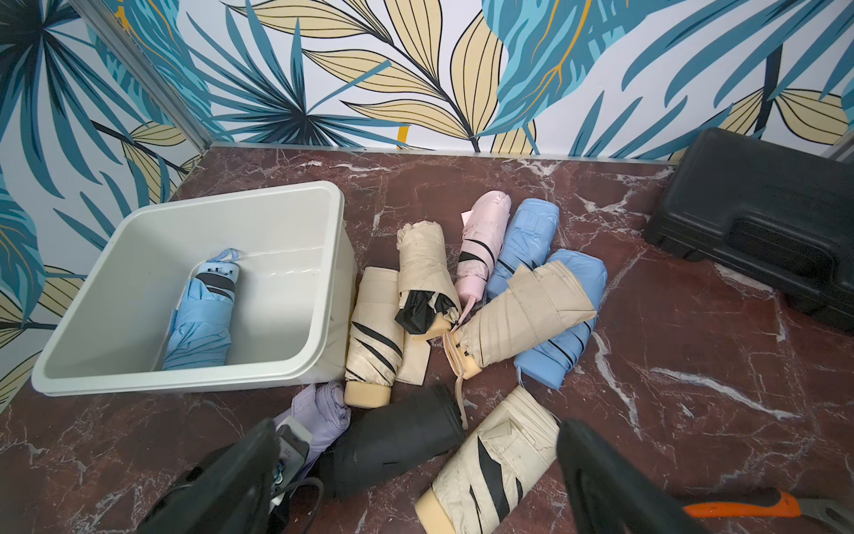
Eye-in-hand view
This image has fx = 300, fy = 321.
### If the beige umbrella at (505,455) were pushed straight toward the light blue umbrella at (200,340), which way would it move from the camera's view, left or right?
Left

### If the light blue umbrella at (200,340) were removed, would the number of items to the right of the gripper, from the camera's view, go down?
No

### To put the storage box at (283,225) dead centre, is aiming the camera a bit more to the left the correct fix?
Yes

